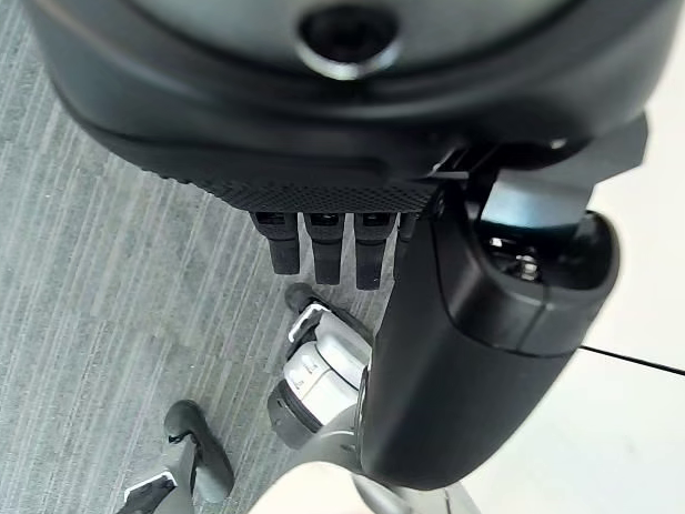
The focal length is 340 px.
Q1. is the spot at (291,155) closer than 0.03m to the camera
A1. no

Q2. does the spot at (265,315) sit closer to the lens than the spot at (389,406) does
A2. no

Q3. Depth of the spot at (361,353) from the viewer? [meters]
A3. ~0.310m

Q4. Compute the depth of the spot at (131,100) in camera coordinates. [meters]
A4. ~0.050m

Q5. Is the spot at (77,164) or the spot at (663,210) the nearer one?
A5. the spot at (663,210)

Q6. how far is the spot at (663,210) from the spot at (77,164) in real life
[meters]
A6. ~0.799m

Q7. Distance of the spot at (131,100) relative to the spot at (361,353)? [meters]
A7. ~0.288m

